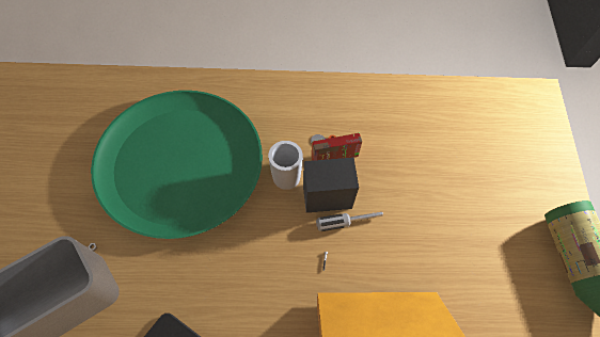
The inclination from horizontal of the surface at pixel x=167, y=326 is 0°.
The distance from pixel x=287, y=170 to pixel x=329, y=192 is 0.065 meters.
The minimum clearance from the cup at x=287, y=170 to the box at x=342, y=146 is 0.023 meters.
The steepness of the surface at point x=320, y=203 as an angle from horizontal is 90°.
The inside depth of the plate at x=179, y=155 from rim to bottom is 0.018 meters.
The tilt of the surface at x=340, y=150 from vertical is 1°.
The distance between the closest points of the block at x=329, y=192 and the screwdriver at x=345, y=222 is 0.010 meters.
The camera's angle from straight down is 28°.
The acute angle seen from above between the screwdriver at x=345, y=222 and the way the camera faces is 78°.
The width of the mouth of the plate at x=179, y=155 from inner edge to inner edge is 0.245 meters.
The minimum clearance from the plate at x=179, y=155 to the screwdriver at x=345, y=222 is 0.101 meters.
